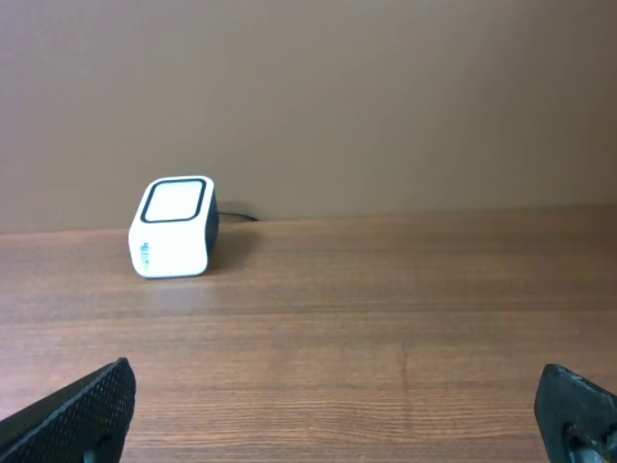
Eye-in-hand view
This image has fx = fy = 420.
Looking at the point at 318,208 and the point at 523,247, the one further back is the point at 318,208.
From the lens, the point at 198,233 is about 19.5 in away.
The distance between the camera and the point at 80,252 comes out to 23.3 in.
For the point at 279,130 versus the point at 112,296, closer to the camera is the point at 112,296.
